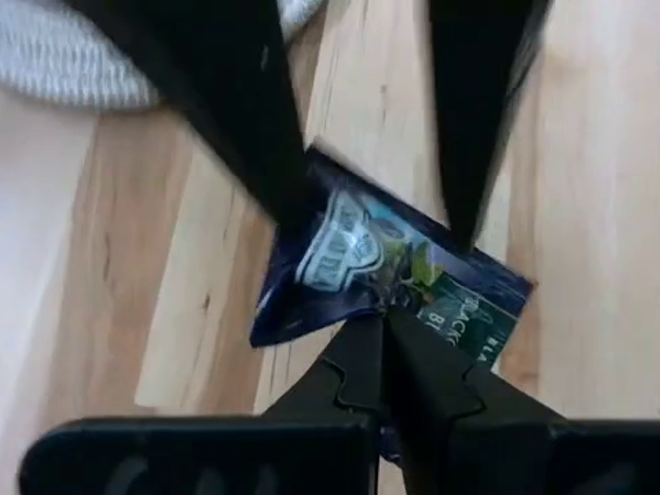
Point (222, 256) is at a depth of 0.172m.
Relative to the camera, point (572, 47) sits at a depth of 0.190m.
The z-distance from the camera to point (226, 395) is 0.159m.
The distance from the camera to point (597, 230) comes out to 0.170m.
